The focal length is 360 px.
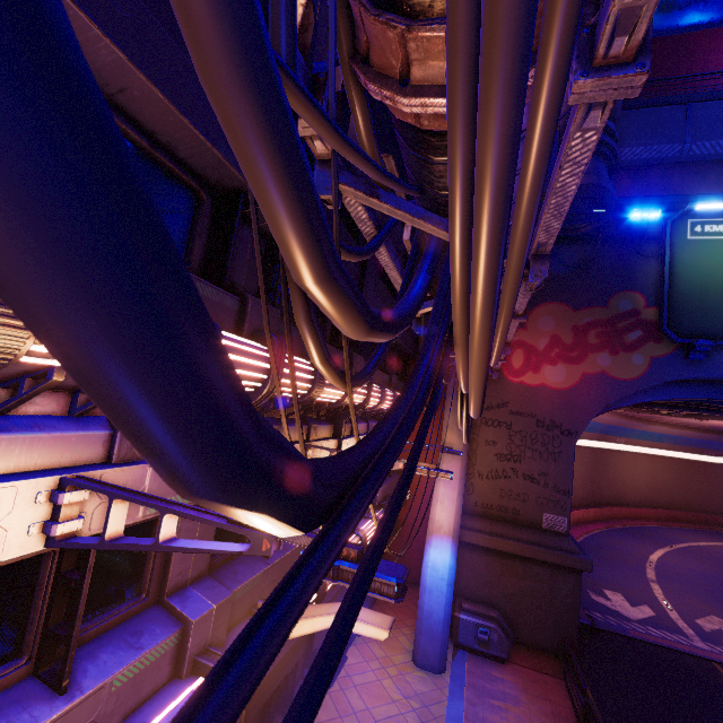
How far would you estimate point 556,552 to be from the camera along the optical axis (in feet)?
47.9

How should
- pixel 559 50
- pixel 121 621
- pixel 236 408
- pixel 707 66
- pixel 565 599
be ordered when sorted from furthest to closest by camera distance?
pixel 707 66 > pixel 565 599 > pixel 121 621 > pixel 559 50 > pixel 236 408

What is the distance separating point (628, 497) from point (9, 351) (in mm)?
55216

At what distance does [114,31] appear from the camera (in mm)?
3418

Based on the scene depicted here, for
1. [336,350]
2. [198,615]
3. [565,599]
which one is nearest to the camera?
[198,615]

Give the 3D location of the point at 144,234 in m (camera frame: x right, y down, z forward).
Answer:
(-0.24, -0.14, 0.40)

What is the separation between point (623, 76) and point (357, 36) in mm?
1654

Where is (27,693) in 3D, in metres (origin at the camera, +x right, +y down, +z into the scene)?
(-3.31, 3.28, 3.58)

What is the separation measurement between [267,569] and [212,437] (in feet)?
25.4

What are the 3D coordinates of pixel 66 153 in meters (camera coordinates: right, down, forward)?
(-0.26, -0.19, 0.32)

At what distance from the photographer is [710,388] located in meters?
16.5

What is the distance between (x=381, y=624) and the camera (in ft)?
14.4

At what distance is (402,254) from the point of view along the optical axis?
15.1 m

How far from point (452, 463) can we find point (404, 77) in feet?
47.9

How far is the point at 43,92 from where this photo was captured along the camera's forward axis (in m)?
0.30

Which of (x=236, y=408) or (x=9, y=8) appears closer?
(x=9, y=8)

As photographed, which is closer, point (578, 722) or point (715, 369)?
point (578, 722)

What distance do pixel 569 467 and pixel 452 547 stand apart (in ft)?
21.3

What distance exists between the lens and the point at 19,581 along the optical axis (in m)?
3.72

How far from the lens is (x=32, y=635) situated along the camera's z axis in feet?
12.4

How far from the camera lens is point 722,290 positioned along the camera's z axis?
14320 mm

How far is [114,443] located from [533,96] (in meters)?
4.76

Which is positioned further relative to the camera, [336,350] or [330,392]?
[336,350]
